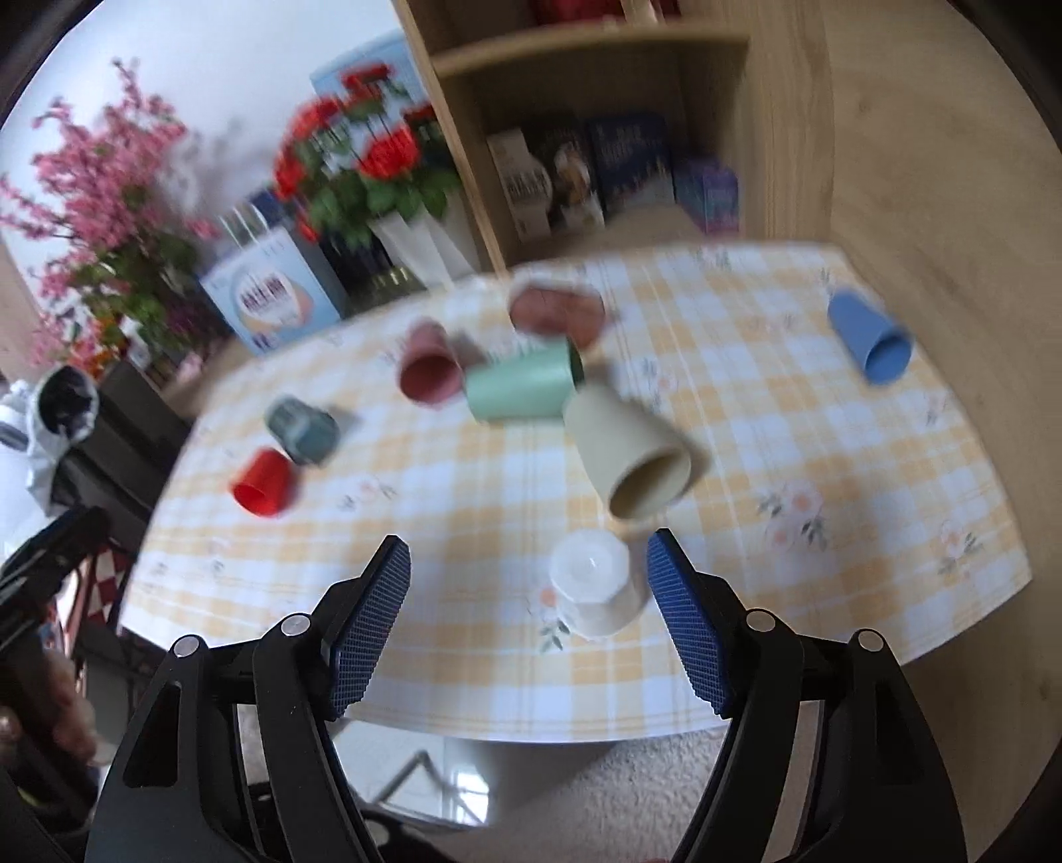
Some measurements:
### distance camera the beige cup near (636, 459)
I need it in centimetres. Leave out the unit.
26.4

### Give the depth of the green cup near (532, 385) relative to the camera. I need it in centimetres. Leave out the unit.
35.7

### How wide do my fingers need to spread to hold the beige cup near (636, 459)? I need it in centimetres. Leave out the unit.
6.9

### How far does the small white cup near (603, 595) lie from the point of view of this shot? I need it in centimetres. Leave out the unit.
21.9

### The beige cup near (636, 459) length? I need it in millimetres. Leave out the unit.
118

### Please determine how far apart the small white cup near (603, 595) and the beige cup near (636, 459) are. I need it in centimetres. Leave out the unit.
9.2

